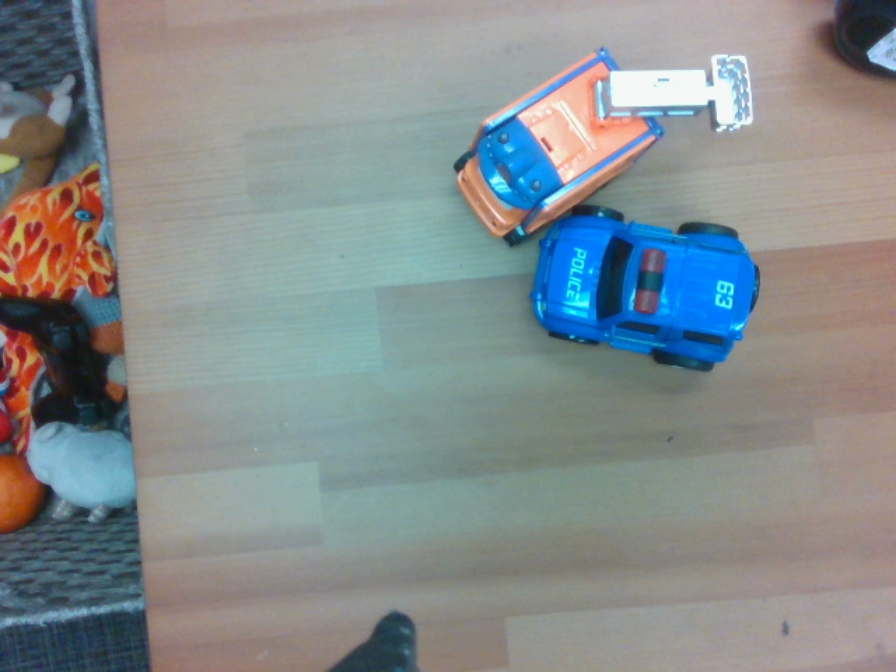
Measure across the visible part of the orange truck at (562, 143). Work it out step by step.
Actual span ≈ 12.7 cm
Edge pixels: (464, 195), (731, 56)
Span in pixels = √((731 − 464)² + (195 − 56)²) = 301 px
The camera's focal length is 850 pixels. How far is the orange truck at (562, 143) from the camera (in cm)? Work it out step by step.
Distance from the camera = focal length × actual span / span in pixels = 850 × 12.7 / 301 = 35.9 cm
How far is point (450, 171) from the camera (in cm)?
42.0
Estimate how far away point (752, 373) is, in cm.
41.2
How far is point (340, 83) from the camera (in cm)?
42.4
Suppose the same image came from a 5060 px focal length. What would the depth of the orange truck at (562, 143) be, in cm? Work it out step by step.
Distance from the camera = focal length × actual span / span in pixels = 5060 × 12.7 / 301 = 213.5 cm
